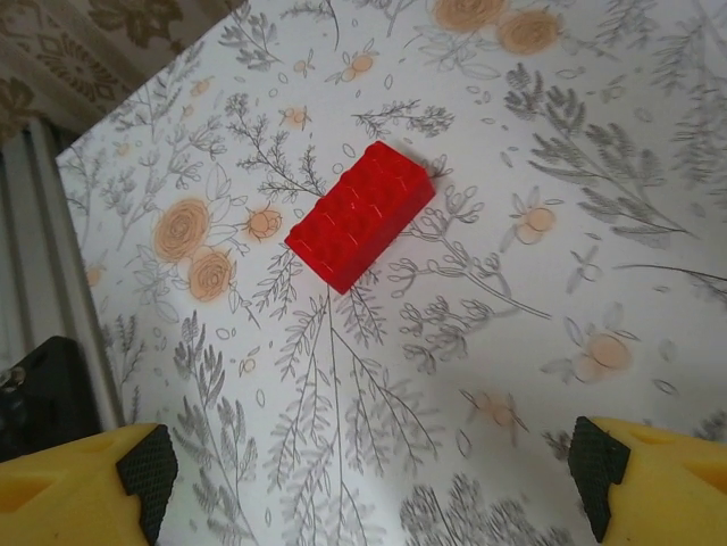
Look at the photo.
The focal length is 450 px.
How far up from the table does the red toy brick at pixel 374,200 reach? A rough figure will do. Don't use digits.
two centimetres
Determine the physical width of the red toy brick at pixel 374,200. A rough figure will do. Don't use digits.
three centimetres
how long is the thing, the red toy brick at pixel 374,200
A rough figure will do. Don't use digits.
six centimetres
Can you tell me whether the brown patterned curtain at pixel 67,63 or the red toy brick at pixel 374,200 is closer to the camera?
the red toy brick
